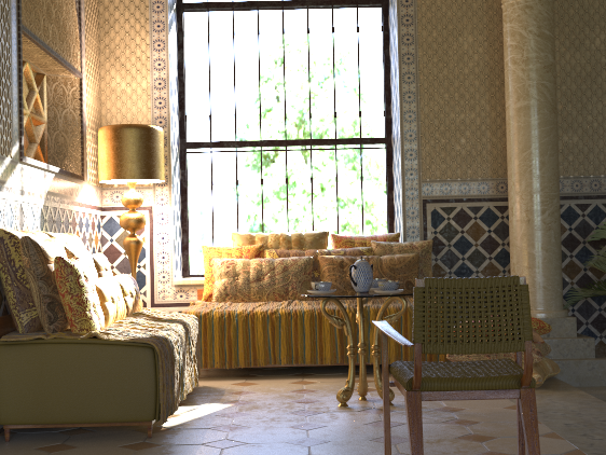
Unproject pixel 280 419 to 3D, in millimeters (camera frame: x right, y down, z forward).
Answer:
(-179, 1556, 7726)

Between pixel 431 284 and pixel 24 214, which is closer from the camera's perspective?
pixel 431 284

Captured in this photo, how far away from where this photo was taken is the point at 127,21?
1168 centimetres

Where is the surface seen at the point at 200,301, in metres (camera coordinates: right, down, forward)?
(-1.20, 0.86, 11.08)

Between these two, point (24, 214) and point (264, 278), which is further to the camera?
point (264, 278)

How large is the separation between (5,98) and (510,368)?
463 centimetres

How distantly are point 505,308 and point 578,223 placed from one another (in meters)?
6.87

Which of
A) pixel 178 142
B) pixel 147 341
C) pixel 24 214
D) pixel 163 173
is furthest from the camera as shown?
pixel 178 142

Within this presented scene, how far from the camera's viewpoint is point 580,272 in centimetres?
1168

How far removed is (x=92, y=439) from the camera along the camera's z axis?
7.10 meters

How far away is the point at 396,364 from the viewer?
19.3ft

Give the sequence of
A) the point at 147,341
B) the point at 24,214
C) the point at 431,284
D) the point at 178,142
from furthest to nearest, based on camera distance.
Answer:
the point at 178,142 > the point at 24,214 > the point at 147,341 > the point at 431,284

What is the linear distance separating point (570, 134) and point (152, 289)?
17.9 feet

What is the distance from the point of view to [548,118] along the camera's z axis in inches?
426

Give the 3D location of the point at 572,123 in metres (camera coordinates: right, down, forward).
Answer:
(3.29, -1.27, 11.71)

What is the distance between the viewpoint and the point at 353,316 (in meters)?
10.3

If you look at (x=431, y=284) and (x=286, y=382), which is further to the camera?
(x=286, y=382)

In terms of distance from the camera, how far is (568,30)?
11.7 m

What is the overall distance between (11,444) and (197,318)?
3.10 m

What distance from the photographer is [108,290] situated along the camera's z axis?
7.99 meters

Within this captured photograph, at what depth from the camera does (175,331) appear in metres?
8.04

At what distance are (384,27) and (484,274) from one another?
3.57 metres

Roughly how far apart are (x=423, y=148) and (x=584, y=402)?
14.2ft
